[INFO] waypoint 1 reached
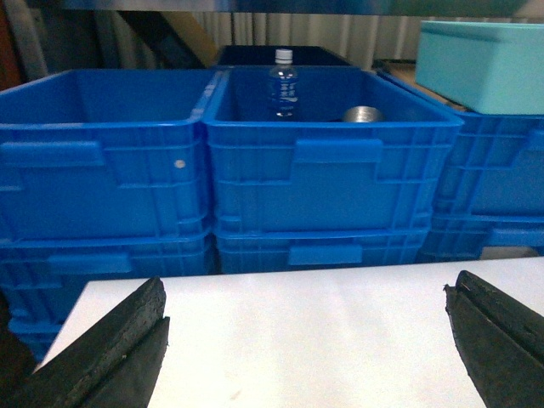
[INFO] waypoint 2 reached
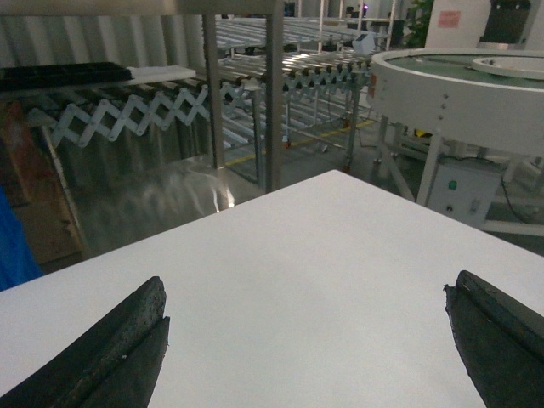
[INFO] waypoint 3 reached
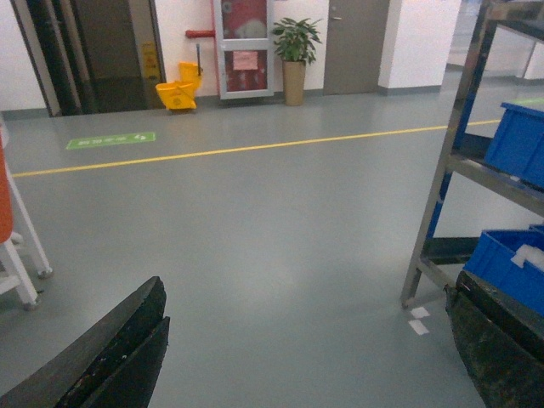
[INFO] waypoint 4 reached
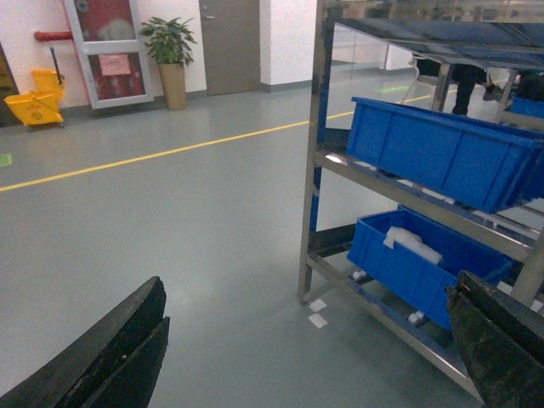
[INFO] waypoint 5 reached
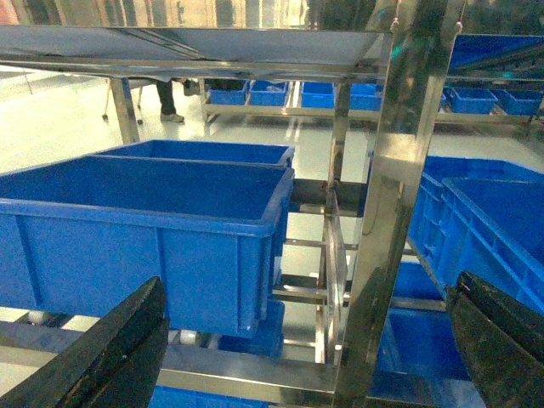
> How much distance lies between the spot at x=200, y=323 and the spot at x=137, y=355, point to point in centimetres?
about 39.9 centimeters
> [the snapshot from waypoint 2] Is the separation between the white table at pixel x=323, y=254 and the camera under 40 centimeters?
no
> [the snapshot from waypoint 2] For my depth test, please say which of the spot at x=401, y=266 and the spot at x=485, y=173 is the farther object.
the spot at x=485, y=173
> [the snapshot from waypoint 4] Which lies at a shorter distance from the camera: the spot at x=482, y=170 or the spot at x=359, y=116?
the spot at x=482, y=170
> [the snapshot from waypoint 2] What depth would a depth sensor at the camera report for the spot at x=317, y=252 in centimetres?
about 53.7 centimeters
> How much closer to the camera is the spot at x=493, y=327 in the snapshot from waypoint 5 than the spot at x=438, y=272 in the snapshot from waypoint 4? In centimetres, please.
91.2 centimeters
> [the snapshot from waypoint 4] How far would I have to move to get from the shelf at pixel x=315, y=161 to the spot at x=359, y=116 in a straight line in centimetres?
about 19.0 centimeters
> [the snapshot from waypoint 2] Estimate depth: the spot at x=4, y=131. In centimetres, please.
about 93.5 centimeters
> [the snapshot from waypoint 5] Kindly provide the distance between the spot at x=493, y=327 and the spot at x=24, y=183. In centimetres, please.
about 72.3 centimeters
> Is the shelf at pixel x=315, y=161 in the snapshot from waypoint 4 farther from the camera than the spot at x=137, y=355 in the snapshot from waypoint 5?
yes
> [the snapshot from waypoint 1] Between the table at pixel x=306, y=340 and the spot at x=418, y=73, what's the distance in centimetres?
about 50.3 centimeters
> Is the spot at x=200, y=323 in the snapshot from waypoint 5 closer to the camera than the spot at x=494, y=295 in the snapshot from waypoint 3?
no
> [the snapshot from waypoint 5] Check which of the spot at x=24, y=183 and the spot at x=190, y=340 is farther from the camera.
the spot at x=24, y=183
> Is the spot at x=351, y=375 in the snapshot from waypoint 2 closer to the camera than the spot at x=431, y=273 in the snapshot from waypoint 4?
yes
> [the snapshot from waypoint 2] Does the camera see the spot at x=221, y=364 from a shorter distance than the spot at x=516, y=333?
no
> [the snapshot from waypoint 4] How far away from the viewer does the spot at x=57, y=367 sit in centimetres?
about 6.6 centimeters
